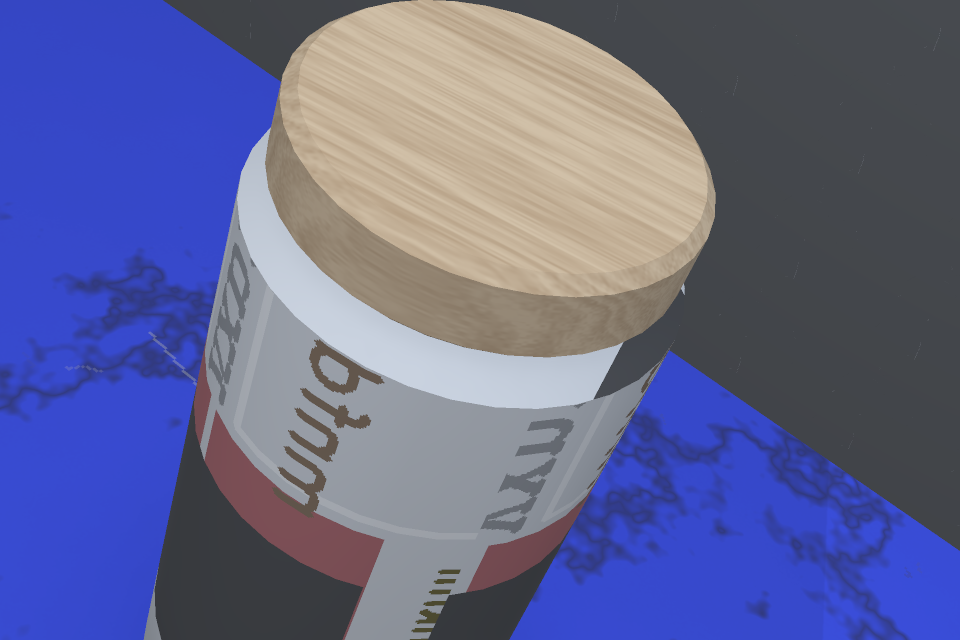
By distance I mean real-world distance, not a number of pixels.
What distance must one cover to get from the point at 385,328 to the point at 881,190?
436 millimetres

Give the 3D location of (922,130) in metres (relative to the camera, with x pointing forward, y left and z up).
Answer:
(0.544, -0.178, 0.076)

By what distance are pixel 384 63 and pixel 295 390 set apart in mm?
46

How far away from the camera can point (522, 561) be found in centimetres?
20.8

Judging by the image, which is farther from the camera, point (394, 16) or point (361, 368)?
point (394, 16)

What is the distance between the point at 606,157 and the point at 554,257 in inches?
0.97

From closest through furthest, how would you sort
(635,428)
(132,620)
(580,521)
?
1. (132,620)
2. (580,521)
3. (635,428)

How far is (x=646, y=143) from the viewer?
190mm

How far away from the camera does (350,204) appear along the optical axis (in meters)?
0.17

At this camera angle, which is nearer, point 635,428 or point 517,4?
point 635,428

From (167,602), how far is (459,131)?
0.11m

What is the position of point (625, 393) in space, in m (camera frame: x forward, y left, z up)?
(0.186, -0.020, -0.010)

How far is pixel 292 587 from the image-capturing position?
0.678 ft

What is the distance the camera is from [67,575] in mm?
282

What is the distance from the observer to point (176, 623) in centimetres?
23.7

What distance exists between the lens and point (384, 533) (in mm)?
193

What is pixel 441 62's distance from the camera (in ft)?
0.62
